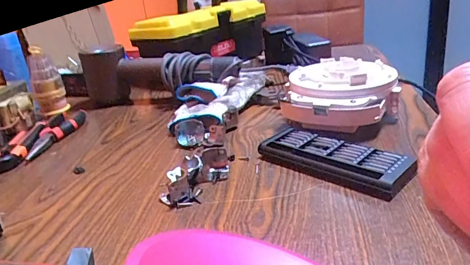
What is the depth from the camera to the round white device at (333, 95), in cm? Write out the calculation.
Edges: (279, 99), (398, 110)
True span across the view ~ 16.0 cm
Span in pixels = sqrt((398 - 279)**2 + (110 - 99)**2) = 120 px
Focal length ~ 390 px
Depth = focal length * true span / span in pixels = 390 * 16.0 / 120 = 52.0 cm
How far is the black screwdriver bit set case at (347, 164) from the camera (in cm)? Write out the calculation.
Edges: (259, 143), (408, 181)
True span across the view ~ 16.5 cm
Span in pixels = sqrt((408 - 259)**2 + (181 - 143)**2) = 154 px
Depth = focal length * true span / span in pixels = 390 * 16.5 / 154 = 41.8 cm
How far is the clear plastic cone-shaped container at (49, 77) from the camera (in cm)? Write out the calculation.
Edges: (33, 46), (55, 114)
True span across the view ~ 12.2 cm
Span in pixels = sqrt((55 - 33)**2 + (114 - 46)**2) = 71 px
Depth = focal length * true span / span in pixels = 390 * 12.2 / 71 = 67.0 cm
